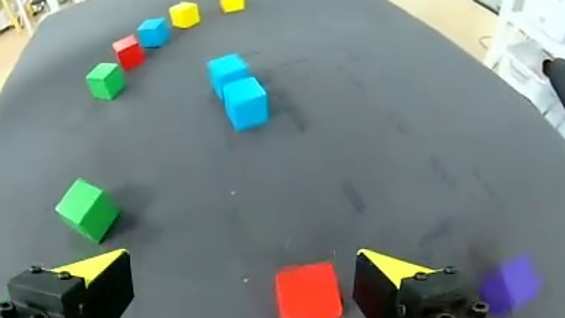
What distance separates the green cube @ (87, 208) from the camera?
18.5cm
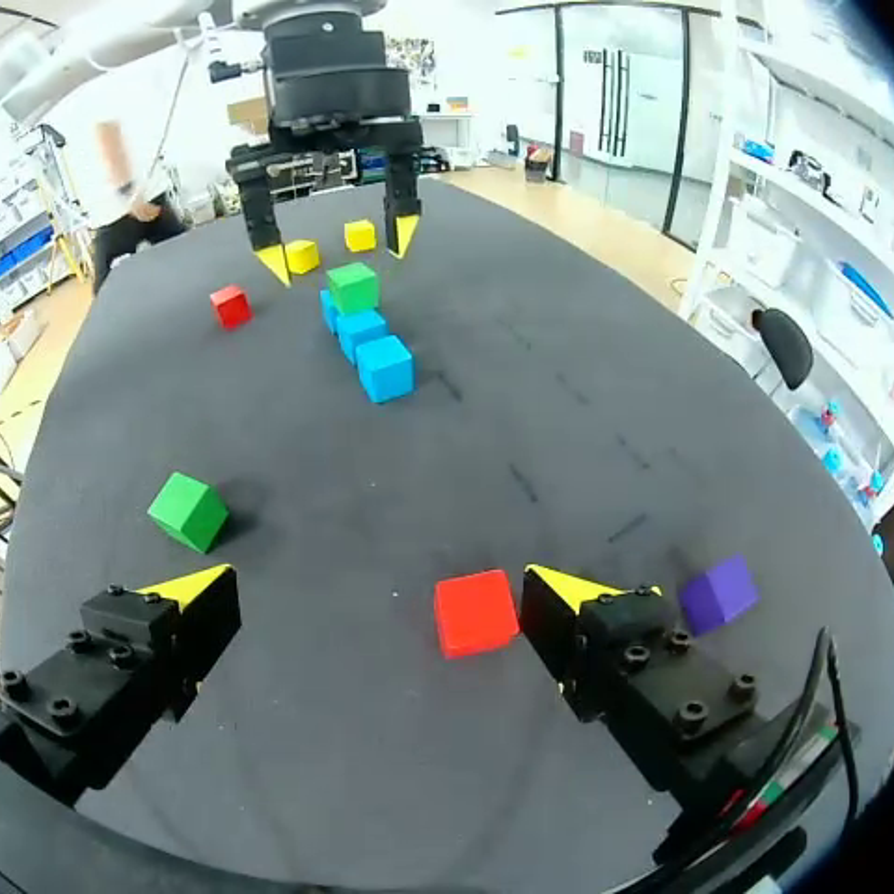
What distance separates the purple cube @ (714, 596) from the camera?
13.3cm
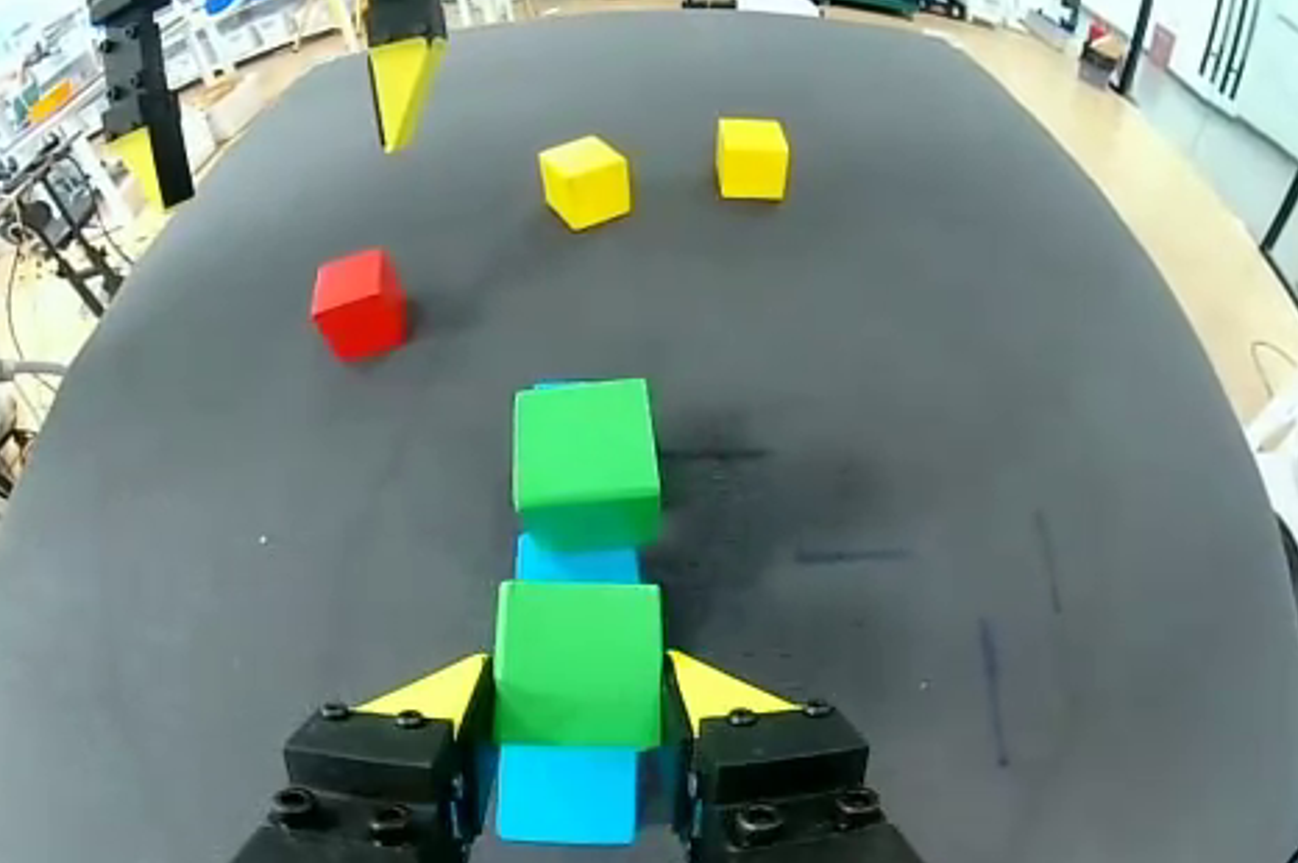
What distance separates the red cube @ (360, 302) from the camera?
20.7cm
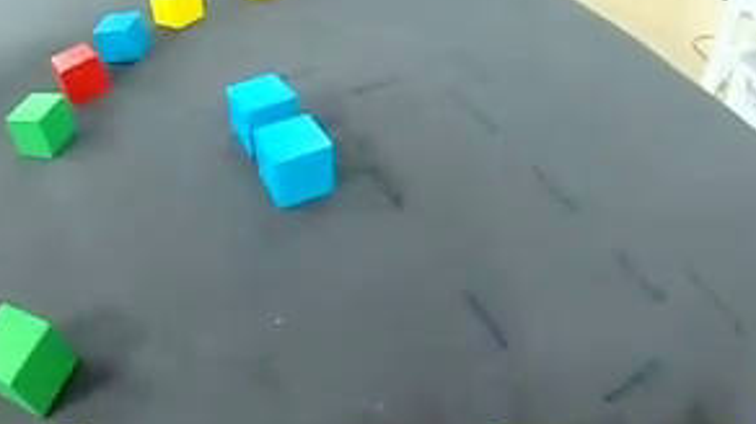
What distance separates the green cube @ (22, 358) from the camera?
18.5cm
